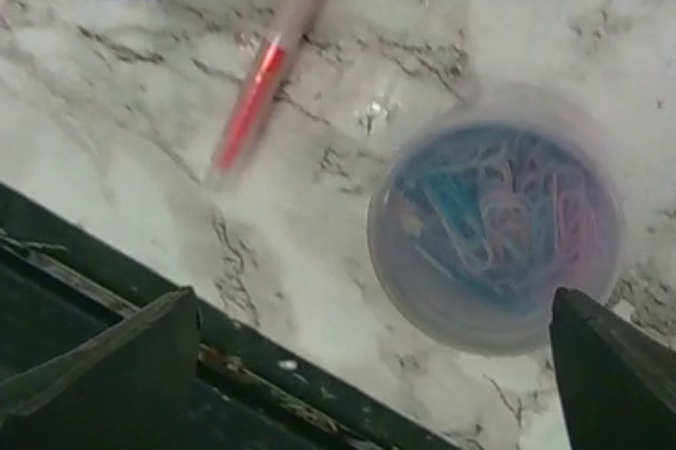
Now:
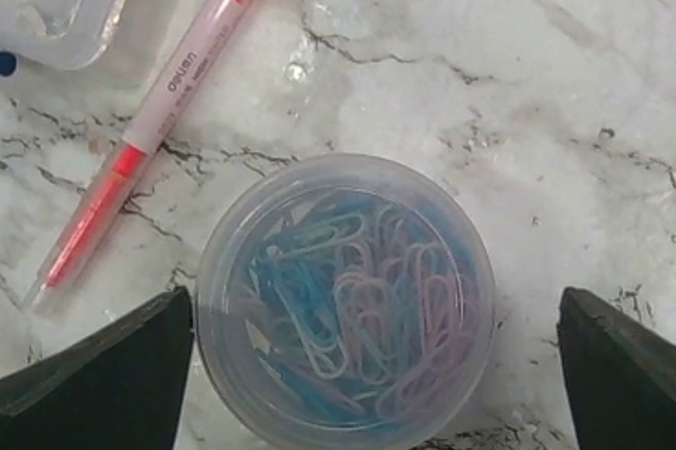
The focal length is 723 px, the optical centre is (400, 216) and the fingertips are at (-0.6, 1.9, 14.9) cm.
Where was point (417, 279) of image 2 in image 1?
[552, 195]
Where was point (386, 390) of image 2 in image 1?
[525, 279]
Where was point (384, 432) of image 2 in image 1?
[523, 310]
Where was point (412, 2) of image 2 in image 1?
out of view
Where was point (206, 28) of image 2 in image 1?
out of view
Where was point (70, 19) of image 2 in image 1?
out of view
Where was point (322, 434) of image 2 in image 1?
[467, 312]
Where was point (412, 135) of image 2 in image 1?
[542, 22]
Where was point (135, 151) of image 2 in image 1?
[280, 51]
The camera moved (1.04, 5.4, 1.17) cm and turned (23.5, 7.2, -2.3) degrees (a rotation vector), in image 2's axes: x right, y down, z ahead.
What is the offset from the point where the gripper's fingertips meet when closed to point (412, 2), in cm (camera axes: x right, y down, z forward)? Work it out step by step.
Same point in image 1: out of view, so can't triangulate
Depth ~ 19.9 cm
Right of the camera = (x - centre x) * depth / focal length = (412 - 400) * 19.9 / 723 = 0.3 cm
Down from the camera = (y - centre y) * depth / focal length = (2 - 216) * 19.9 / 723 = -5.9 cm
Offset = (right, down, depth) - fingertips = (0.3, -5.9, 19.9) - (-0.6, 1.9, 14.9) = (0.9, -7.8, 5.0) cm
Between the fingers? no
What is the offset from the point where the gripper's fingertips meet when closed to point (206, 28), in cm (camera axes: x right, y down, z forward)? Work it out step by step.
Same point in image 1: out of view, so can't triangulate
Depth ~ 19.6 cm
Right of the camera = (x - centre x) * depth / focal length = (206 - 400) * 19.6 / 723 = -5.3 cm
Down from the camera = (y - centre y) * depth / focal length = (28 - 216) * 19.6 / 723 = -5.1 cm
Offset = (right, down, depth) - fingertips = (-5.3, -5.1, 19.6) - (-0.6, 1.9, 14.9) = (-4.7, -7.0, 4.7) cm
Between the fingers? no
